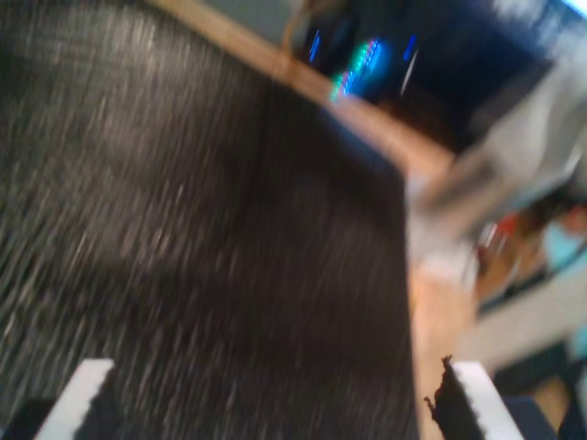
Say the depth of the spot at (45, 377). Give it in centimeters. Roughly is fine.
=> 32 cm
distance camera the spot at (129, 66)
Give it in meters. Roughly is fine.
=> 0.52 m
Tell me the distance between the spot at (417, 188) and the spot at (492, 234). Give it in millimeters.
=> 125 mm
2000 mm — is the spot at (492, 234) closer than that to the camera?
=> Yes
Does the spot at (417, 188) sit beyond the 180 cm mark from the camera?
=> No
